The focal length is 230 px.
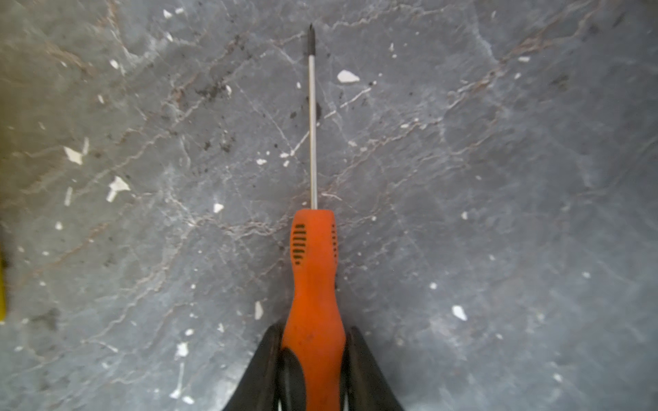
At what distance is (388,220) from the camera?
98 mm

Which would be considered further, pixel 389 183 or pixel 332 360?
pixel 389 183

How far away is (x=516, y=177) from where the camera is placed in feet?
0.315

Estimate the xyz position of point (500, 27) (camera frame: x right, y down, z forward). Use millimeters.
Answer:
(77, -69, 97)

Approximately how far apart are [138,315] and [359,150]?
117 mm

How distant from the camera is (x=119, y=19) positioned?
0.338ft

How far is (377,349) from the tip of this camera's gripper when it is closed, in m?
0.027

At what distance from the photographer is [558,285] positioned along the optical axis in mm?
95

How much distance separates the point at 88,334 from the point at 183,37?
0.424ft

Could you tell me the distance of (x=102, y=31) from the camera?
10.3cm

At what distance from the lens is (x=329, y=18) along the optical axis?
100mm

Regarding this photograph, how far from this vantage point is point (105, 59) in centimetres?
10.3

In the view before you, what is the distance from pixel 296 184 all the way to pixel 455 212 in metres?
0.068

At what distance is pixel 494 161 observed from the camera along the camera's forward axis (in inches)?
3.80

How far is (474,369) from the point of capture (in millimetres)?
96

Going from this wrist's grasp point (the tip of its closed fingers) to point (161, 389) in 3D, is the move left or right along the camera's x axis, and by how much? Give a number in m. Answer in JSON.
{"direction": "left", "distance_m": 0.067}

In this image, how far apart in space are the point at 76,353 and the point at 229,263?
78mm

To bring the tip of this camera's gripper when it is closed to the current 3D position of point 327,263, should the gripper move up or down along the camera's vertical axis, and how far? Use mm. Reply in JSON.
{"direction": "up", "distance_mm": 30}

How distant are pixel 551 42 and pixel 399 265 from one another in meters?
0.108

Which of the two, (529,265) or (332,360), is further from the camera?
(529,265)

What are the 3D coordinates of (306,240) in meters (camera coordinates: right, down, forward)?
(-0.004, 0.013, 0.084)

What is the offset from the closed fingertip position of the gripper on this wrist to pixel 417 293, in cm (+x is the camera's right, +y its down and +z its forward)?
(4.3, -1.5, 0.3)

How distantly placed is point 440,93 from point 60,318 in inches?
7.44

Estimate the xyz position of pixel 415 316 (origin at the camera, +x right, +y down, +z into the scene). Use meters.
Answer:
(0.041, 0.044, 0.097)
